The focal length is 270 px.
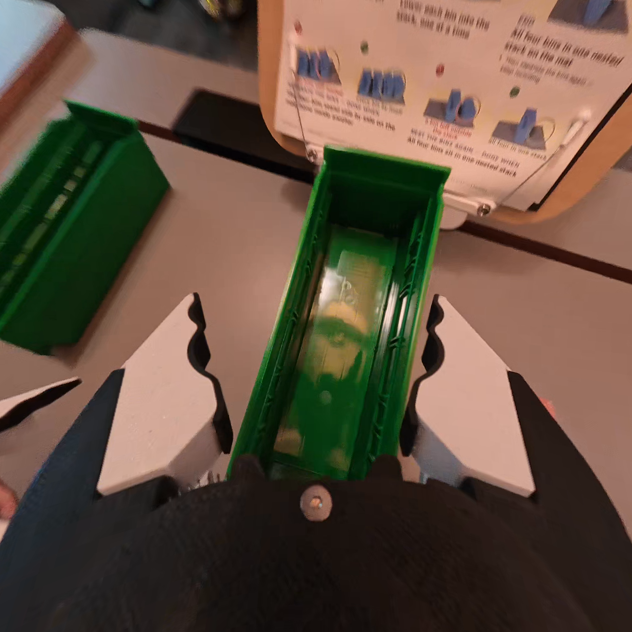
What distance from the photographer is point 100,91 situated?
0.47 m

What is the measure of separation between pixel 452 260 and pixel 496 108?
0.587 feet

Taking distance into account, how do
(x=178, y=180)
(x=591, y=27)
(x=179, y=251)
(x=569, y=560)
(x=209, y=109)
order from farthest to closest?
(x=209, y=109)
(x=178, y=180)
(x=179, y=251)
(x=591, y=27)
(x=569, y=560)

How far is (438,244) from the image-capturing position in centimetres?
38.3

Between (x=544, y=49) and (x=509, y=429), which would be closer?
(x=509, y=429)

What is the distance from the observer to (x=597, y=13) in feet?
0.60

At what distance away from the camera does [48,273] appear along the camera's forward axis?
0.962ft

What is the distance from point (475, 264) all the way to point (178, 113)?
1.740ft

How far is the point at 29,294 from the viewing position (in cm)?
28.3

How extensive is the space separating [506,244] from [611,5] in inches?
9.54

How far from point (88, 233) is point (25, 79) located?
0.42 m

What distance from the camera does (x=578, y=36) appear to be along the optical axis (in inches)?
7.56

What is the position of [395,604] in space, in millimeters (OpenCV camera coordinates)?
(11, 41, 40)

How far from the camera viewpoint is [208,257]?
1.284 feet

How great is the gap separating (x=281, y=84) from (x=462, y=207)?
223 mm

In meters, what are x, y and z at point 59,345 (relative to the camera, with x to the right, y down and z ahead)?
(-0.343, 0.037, 0.368)

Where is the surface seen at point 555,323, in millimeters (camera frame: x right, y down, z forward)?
(307, 8, 349)

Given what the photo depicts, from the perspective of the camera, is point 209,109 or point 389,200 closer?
point 389,200

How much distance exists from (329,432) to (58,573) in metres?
0.24

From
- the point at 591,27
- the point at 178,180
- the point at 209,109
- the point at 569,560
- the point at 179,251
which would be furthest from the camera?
the point at 209,109

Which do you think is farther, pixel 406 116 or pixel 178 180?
pixel 178 180

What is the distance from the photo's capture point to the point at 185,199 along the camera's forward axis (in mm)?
416

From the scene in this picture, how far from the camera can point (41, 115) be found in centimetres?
46.6
